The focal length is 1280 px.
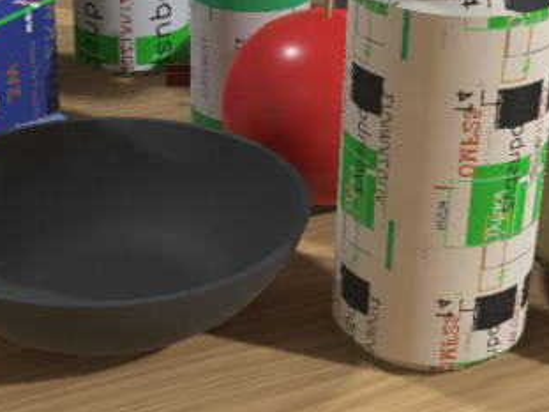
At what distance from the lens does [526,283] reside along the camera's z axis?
423 millimetres

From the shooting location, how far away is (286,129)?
486mm

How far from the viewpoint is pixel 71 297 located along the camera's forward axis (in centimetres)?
45.1

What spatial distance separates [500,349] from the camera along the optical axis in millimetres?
422

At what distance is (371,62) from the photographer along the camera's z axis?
15.08 inches

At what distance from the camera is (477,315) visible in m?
0.410
